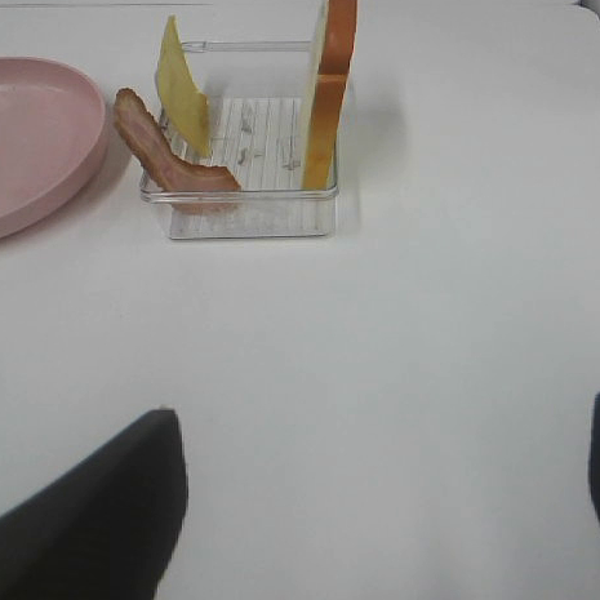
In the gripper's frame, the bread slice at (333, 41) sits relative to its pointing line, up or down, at 65 mm up.
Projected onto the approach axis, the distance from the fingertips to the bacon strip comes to 344 mm.
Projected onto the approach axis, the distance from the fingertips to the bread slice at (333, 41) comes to 340 mm.
